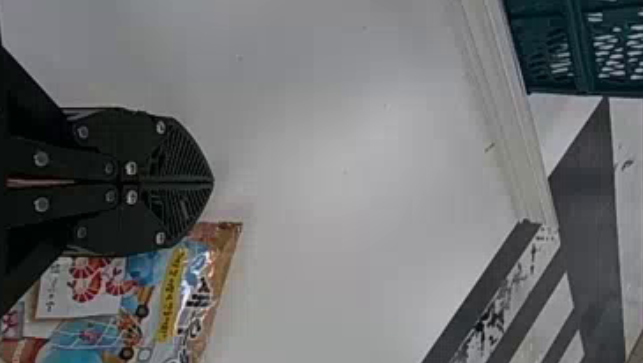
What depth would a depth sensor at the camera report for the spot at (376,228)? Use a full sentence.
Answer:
The distance from the camera to the spot at (376,228) comes out to 33.3 cm.
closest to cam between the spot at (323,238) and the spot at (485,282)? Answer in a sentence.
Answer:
The nearer to the camera, of the spot at (323,238) and the spot at (485,282), is the spot at (323,238).
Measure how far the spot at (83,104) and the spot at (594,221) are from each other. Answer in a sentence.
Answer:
A straight line from the spot at (83,104) to the spot at (594,221) would be 351.8 cm long.
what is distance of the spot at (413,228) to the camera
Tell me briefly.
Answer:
The spot at (413,228) is at a depth of 36.3 cm.
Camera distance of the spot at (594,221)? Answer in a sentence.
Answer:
From where the picture was taken, the spot at (594,221) is about 289.6 cm away.
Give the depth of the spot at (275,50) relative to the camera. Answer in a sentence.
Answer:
Measured from the camera, the spot at (275,50) is 24.0 cm away.
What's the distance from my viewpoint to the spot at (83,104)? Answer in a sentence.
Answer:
In this image, the depth of the spot at (83,104) is roughly 18.8 cm.
